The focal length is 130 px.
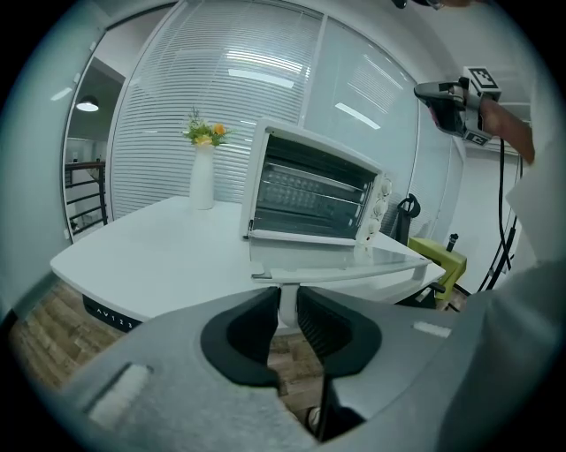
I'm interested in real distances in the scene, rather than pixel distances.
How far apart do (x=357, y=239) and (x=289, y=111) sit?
686 mm

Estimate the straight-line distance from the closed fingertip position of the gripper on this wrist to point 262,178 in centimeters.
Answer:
24.5

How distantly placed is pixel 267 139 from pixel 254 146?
0.032 metres

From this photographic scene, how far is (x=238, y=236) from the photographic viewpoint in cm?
34.6

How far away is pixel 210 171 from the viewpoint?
43.6cm

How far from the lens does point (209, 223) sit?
372 millimetres

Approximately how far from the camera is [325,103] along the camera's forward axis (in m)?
0.574

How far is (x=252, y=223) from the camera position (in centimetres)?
30.1

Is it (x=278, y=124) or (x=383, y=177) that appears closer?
(x=278, y=124)

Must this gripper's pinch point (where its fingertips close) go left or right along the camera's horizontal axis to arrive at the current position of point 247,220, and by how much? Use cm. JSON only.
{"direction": "left", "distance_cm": 8.8}

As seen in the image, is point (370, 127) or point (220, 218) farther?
point (370, 127)

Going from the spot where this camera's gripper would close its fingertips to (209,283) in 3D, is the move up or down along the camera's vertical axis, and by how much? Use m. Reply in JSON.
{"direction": "down", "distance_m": 0.040}

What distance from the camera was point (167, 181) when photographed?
0.551m

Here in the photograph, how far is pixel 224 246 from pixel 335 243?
297 mm

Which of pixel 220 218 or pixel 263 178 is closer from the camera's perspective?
pixel 263 178

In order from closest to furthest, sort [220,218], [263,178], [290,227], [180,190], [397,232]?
[263,178] < [290,227] < [220,218] < [180,190] < [397,232]

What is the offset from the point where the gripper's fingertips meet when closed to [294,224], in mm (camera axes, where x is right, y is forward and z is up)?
(25, 261, 50)

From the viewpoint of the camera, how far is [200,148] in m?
0.381

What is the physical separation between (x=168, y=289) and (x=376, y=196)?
1.672 feet

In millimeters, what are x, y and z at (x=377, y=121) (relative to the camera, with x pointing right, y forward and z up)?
(635, 656, 694)

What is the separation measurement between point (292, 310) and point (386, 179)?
42.5cm

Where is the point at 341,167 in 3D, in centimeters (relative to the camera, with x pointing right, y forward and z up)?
(15.8, 32.6, 15.2)

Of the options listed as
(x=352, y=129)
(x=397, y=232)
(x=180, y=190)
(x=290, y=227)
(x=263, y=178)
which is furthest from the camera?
(x=397, y=232)

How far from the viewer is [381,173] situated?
0.318m

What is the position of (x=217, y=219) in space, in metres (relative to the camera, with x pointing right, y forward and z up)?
(-0.218, 0.414, 0.014)

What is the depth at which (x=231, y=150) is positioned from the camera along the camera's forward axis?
0.582 m

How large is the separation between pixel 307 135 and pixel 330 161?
10.2cm
